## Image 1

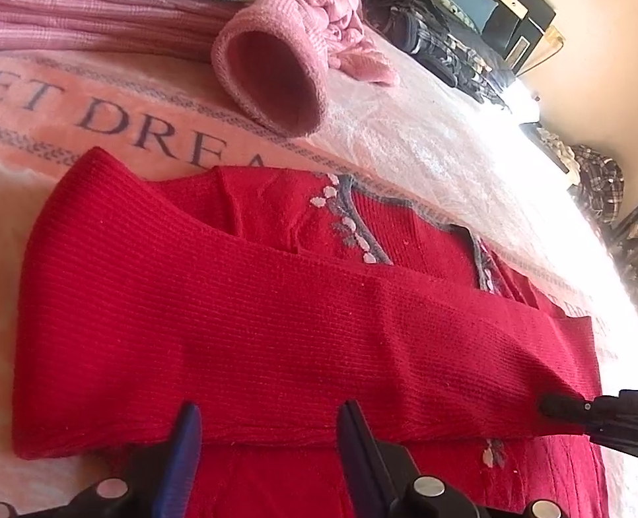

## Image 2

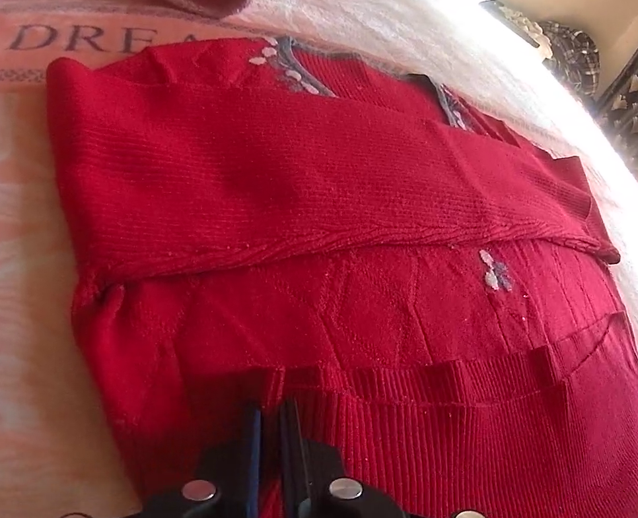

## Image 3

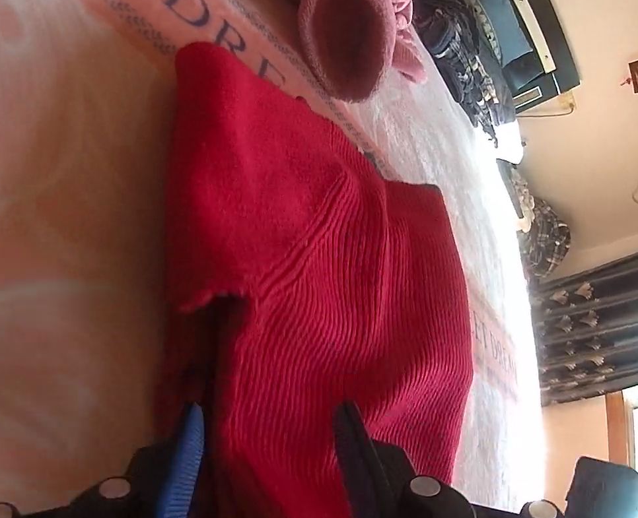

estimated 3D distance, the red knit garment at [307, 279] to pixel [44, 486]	131 millimetres
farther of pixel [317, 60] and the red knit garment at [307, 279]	pixel [317, 60]
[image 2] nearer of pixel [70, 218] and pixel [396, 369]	pixel [70, 218]
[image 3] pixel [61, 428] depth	99 millimetres
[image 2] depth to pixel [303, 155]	208 millimetres
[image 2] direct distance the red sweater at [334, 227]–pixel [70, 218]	114 millimetres
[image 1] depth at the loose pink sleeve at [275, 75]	321 millimetres
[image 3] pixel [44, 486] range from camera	87 millimetres
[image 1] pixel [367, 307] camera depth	237 millimetres
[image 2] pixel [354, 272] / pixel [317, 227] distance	26 millimetres
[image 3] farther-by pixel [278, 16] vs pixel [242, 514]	199 millimetres
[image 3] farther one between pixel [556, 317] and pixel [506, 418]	pixel [556, 317]
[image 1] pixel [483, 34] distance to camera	1482 millimetres
